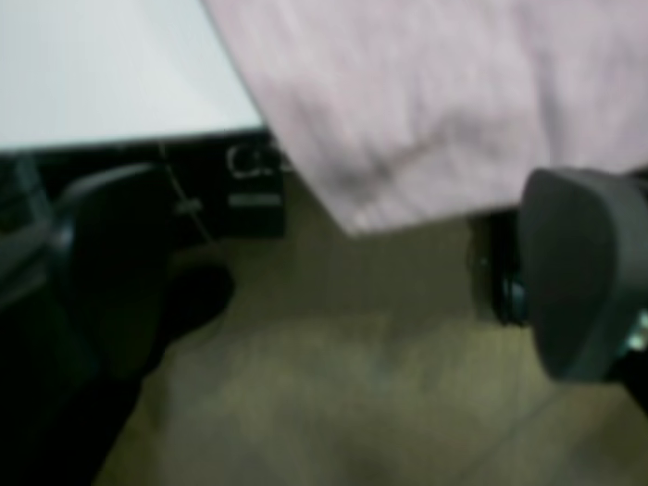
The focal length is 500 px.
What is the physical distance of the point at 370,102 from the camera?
0.399 ft

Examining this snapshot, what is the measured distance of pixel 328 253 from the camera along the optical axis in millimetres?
942

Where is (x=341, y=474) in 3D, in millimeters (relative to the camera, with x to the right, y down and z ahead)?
(40, 511, 1120)

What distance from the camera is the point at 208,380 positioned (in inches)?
41.75

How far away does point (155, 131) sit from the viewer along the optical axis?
128 millimetres

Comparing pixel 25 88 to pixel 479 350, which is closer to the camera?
pixel 25 88

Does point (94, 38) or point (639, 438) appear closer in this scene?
point (94, 38)

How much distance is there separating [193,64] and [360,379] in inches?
38.34

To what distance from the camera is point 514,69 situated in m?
0.117

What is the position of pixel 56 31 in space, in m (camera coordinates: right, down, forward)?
(-0.062, -0.049, 0.120)

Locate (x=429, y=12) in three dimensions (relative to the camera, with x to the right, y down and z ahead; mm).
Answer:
(25, -54, 116)

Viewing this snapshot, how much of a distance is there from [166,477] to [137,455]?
0.081 m

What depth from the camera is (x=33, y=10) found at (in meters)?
0.118

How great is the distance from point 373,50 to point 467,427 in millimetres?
1076

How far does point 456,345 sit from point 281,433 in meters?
0.421

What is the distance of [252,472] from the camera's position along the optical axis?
1135mm

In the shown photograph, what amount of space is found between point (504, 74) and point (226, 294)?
0.901m

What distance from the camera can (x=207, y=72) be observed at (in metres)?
0.121

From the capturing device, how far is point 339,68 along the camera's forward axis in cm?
11.9

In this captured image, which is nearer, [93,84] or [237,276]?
[93,84]
